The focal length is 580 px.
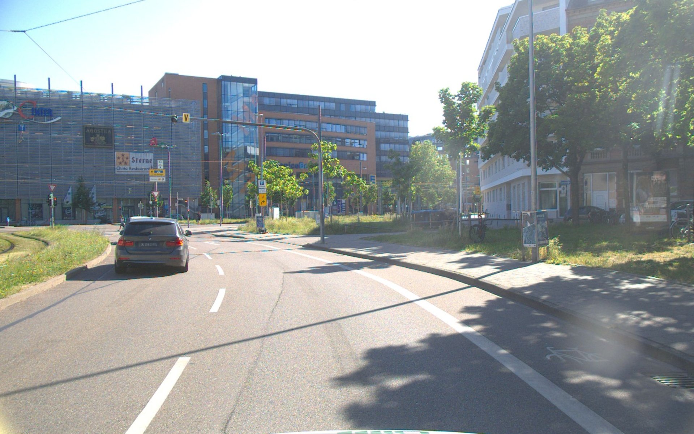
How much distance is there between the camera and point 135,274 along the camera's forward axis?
14.9m

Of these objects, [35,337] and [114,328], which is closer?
[35,337]

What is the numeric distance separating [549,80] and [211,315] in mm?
26106

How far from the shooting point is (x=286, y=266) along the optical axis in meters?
17.3

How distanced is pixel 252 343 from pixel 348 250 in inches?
644

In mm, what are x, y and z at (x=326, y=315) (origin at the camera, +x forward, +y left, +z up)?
(8795, 392, -1467)

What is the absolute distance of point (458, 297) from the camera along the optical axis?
414 inches

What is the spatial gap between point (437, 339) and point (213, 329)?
292 cm

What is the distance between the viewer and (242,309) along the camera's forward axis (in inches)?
370

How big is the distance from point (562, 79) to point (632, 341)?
84.2ft

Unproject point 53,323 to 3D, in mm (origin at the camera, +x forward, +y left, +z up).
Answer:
(8222, 4220, -1480)

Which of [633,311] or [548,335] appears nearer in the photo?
[548,335]

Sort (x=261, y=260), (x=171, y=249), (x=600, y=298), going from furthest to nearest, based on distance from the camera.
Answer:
(x=261, y=260)
(x=171, y=249)
(x=600, y=298)

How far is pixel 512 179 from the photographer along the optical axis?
59.4 meters

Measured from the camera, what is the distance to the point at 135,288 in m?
12.2

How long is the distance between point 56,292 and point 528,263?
10690mm

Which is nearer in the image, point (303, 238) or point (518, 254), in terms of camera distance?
point (518, 254)

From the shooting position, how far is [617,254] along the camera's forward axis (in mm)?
15850

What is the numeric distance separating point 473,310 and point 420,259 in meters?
8.20

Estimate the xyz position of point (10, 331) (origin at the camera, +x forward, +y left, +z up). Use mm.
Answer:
(7593, 4453, -1464)

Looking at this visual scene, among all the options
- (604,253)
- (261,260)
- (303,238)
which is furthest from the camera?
(303,238)

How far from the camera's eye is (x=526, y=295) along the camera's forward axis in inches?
398

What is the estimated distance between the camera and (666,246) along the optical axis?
16535 mm
